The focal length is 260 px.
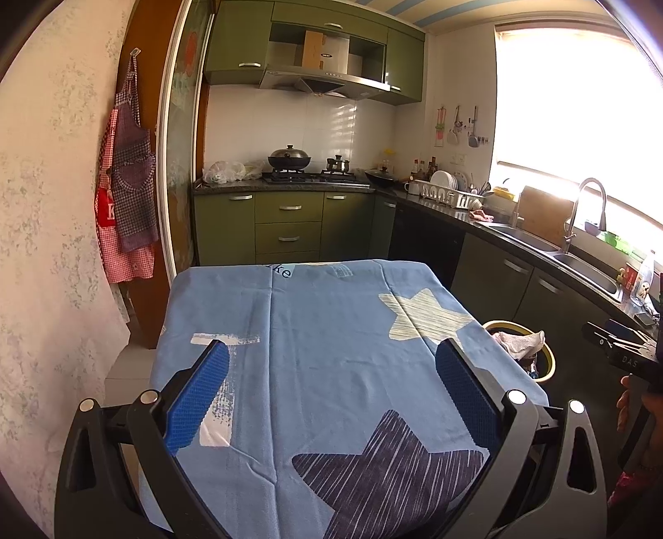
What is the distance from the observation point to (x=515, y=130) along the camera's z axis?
1.133 m

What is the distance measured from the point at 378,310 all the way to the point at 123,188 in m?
1.047

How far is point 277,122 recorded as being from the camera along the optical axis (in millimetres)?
1795

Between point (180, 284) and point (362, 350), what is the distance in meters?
0.405

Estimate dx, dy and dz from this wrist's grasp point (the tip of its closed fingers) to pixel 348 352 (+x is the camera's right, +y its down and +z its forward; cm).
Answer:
(3.1, 8.9, 25.6)

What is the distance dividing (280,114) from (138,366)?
2051 millimetres

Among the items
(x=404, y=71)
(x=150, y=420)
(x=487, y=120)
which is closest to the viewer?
(x=150, y=420)

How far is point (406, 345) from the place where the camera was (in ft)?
1.342

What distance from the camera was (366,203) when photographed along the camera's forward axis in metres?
1.807

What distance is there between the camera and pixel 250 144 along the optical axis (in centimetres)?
180.0

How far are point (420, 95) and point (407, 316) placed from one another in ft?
6.892

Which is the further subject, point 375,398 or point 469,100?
point 469,100

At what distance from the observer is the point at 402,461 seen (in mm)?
221

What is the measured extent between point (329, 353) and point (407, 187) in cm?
170.1

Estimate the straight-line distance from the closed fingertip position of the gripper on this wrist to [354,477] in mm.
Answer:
196

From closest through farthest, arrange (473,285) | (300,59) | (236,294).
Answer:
(236,294)
(473,285)
(300,59)

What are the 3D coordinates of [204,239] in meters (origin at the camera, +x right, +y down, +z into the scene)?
(-0.816, -0.225, 1.526)

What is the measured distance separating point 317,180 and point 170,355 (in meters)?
1.627

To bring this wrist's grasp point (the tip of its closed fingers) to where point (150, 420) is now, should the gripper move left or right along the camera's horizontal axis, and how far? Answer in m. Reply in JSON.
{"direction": "left", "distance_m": 0.054}

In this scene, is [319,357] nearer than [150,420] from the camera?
No

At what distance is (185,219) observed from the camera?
4.200 ft

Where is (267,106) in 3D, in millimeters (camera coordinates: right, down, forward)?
(-501, -1350, 1708)

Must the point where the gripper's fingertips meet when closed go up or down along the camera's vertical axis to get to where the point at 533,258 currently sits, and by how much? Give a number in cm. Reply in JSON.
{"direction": "up", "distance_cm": 9.1}

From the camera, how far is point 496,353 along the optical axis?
385mm

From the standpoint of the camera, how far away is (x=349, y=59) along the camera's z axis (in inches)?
66.85

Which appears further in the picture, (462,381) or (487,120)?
(487,120)

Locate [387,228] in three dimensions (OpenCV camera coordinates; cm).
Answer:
(40.1, -30.9, 170.6)
